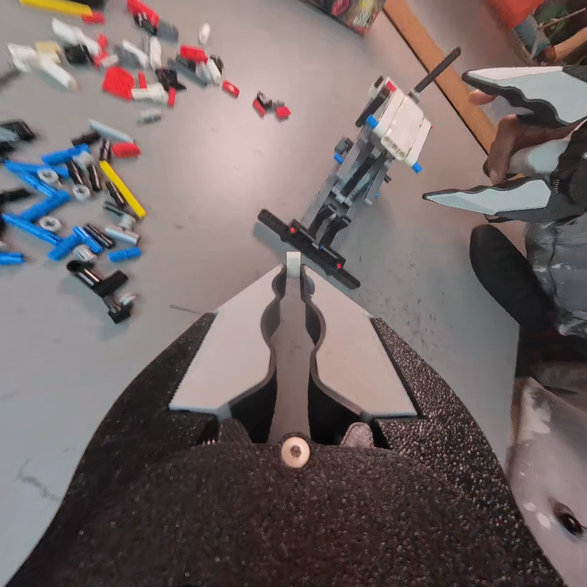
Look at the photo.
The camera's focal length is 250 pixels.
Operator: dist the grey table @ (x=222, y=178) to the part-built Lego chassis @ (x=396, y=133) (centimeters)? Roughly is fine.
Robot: 13
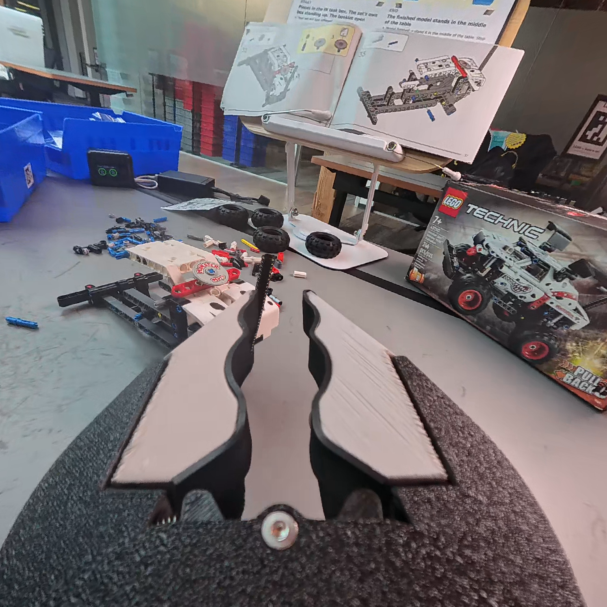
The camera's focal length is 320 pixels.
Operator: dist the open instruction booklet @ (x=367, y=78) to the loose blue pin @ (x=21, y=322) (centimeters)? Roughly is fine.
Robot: 47
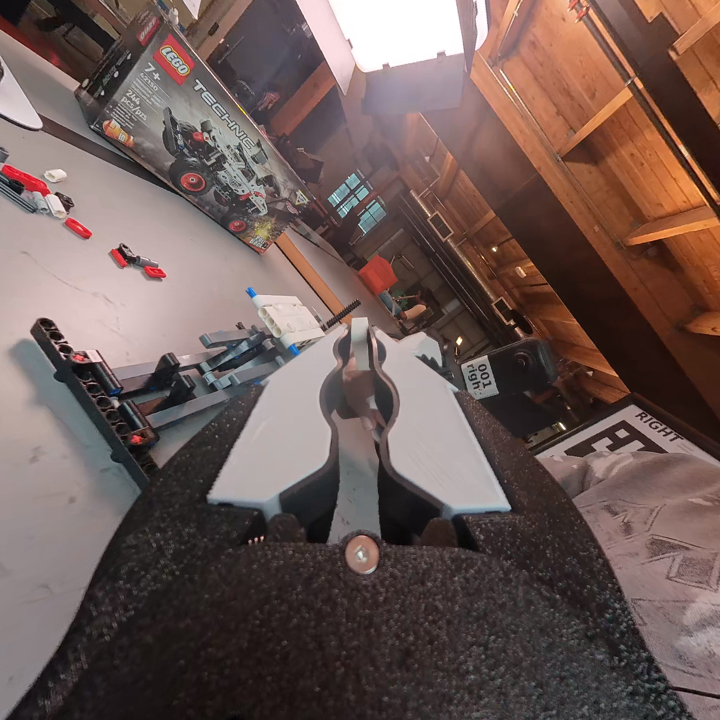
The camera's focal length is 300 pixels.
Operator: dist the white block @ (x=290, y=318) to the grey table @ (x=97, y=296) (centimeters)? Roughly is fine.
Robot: 12
